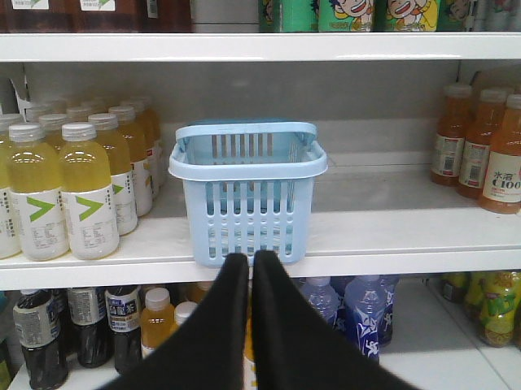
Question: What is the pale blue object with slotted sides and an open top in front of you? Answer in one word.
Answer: Basket

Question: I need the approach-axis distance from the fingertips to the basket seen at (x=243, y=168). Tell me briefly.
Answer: Roughly 0.335 m ahead of the tips.

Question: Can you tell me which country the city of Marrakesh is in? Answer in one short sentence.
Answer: Marrakesh is in Morocco.

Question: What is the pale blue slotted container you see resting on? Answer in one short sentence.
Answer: It is resting on a white shelf.

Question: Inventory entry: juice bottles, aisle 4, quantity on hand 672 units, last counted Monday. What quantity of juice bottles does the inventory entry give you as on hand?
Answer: 672 units

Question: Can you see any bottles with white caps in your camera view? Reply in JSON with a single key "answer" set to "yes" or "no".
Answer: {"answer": "yes"}

